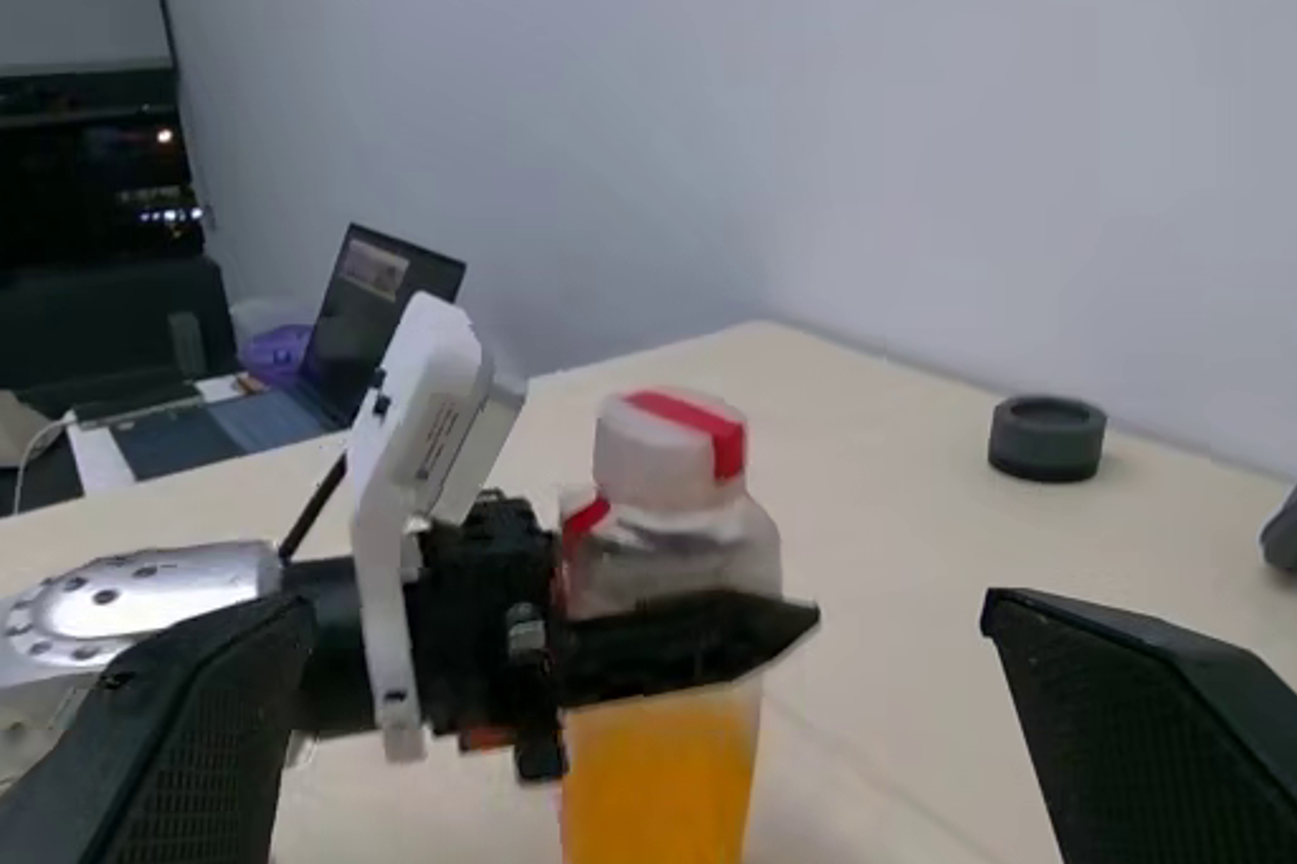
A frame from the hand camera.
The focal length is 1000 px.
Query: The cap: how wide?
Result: 3.8cm.
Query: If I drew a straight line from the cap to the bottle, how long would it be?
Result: 12.1cm.
